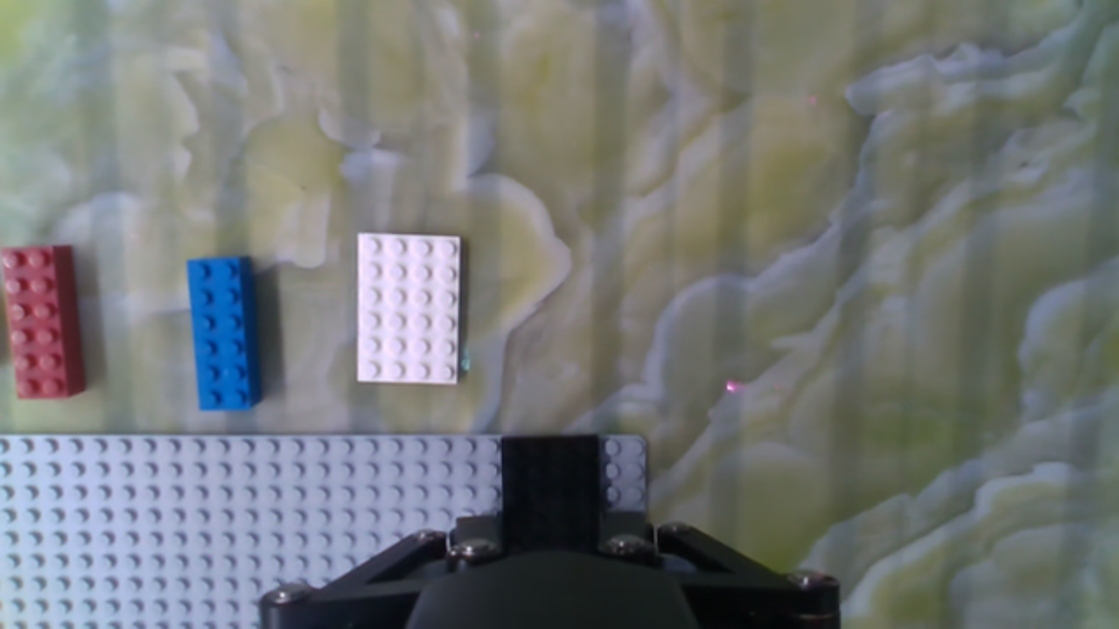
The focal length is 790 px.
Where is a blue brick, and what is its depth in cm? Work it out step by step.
Location: (222, 332)
Endpoints: (219, 257), (230, 408)
Span in pixels = sqrt((230 - 219)^2 + (408 - 257)^2) = 151 px
Actual span ≈ 4.7 cm
Depth = focal length * actual span / span in pixels = 790 * 4.7 / 151 = 24.6 cm
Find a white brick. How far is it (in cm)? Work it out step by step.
Location: (408, 306)
Endpoints: (410, 235), (410, 383)
Span in pixels = 383 - 235 = 148 px
Actual span ≈ 4.8 cm
Depth = focal length * actual span / span in pixels = 790 * 4.8 / 148 = 25.6 cm
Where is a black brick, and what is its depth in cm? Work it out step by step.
Location: (551, 472)
Endpoints: (502, 494), (602, 494)
Span in pixels = 602 - 502 = 100 px
Actual span ≈ 3.1 cm
Depth = focal length * actual span / span in pixels = 790 * 3.1 / 100 = 24.5 cm
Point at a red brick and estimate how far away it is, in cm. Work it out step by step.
Location: (41, 322)
Endpoints: (36, 247), (50, 397)
Span in pixels = sqrt((50 - 36)^2 + (397 - 247)^2) = 151 px
Actual span ≈ 4.6 cm
Depth = focal length * actual span / span in pixels = 790 * 4.6 / 151 = 24.1 cm
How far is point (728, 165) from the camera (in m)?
0.25
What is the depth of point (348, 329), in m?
0.26
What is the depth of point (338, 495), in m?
0.26
